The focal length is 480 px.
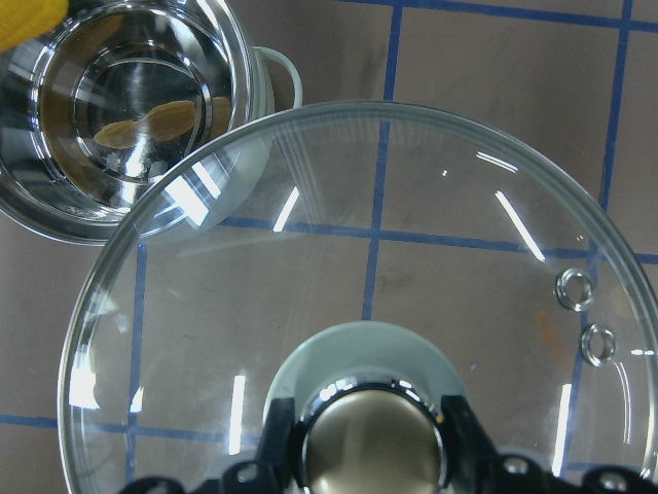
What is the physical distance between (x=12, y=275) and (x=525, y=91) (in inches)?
22.43

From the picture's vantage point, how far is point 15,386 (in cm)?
50.9

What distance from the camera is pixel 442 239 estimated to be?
450 millimetres

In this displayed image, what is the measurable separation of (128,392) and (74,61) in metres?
0.369

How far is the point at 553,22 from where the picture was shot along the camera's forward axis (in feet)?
1.586

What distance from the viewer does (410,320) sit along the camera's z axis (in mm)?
453

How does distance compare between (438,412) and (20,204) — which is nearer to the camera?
(438,412)

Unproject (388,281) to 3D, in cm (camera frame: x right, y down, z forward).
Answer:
(4.8, 3.4, 43.0)

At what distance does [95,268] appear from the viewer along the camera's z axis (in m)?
0.195

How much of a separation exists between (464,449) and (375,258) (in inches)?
11.56

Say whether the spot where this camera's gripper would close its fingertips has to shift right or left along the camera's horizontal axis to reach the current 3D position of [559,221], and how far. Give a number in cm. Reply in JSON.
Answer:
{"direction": "right", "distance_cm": 8.7}

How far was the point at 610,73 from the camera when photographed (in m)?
0.488

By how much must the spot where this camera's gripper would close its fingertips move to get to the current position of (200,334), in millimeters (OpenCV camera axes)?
(-73, -18, 61)

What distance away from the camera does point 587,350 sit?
22.5 centimetres

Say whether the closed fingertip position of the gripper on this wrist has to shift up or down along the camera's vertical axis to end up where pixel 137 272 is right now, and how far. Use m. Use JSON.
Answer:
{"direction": "up", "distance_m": 0.048}

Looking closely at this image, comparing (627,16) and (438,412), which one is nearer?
(438,412)

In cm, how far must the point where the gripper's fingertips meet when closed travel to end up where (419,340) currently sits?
3.3

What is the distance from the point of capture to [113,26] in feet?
1.438

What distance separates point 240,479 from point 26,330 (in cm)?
50.3

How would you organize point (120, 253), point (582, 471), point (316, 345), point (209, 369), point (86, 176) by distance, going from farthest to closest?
point (86, 176)
point (582, 471)
point (209, 369)
point (120, 253)
point (316, 345)

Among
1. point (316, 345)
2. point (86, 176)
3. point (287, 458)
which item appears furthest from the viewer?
point (86, 176)

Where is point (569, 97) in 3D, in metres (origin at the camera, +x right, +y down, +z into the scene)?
(0.242, -0.151, 0.490)

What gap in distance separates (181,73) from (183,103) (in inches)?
1.08

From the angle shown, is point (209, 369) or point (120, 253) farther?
point (209, 369)

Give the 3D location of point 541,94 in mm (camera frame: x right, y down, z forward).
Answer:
(212, -154, 489)

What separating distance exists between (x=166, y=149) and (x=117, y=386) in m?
0.307

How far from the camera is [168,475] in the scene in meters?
0.213
